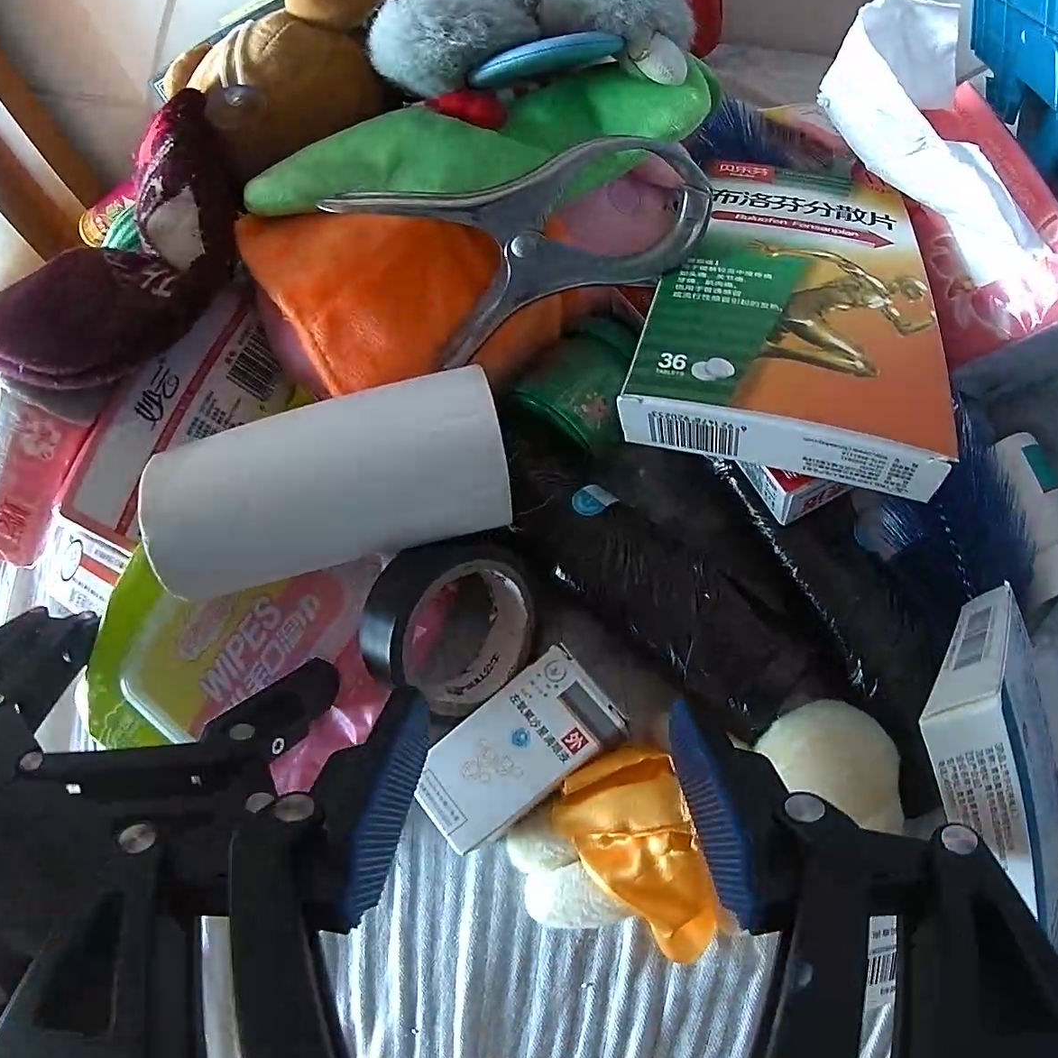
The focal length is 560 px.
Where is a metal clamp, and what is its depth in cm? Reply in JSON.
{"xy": [546, 247], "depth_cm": 14.0}
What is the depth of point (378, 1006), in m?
0.144
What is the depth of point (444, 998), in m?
0.143
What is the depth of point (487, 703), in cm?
15.0
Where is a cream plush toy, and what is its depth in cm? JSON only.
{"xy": [636, 842], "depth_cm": 13.1}
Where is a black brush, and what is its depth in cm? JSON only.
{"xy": [726, 581], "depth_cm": 15.2}
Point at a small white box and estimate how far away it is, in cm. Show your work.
Location: (519, 752)
Endpoints: (478, 708), (550, 794)
Span in pixels = sqrt((550 - 478)**2 + (794 - 708)**2) = 112 px
True span ~ 3.1 cm
Distance = focal length * true span / span in pixels = 560 * 3.1 / 112 = 15.5 cm
